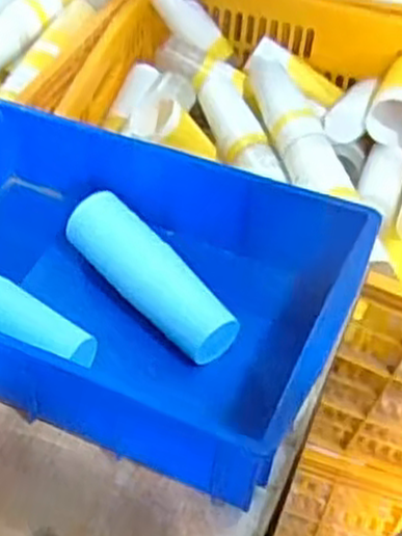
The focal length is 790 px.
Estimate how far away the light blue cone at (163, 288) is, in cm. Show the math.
Edge pixels: (79, 204), (226, 351)
Physical size ≈ 19.3 cm
Size in the image = sqrt((226 - 79)^2 + (351 - 204)^2) = 208 px
Depth = focal length * physical size / size in the image = 790 * 19.3 / 208 = 73.3 cm
